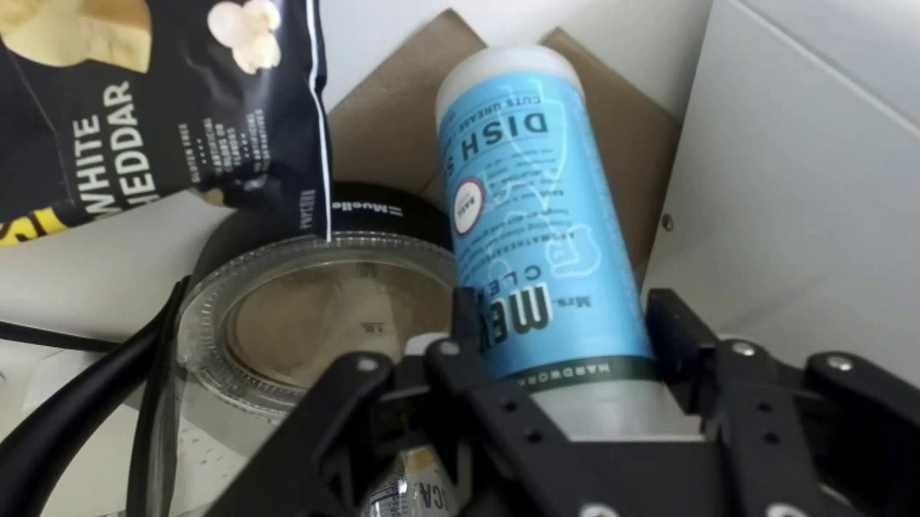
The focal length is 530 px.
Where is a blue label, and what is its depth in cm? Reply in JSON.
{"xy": [546, 216], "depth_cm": 15.8}
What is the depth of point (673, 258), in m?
0.290
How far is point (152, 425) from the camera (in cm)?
20.2
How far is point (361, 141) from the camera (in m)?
0.238
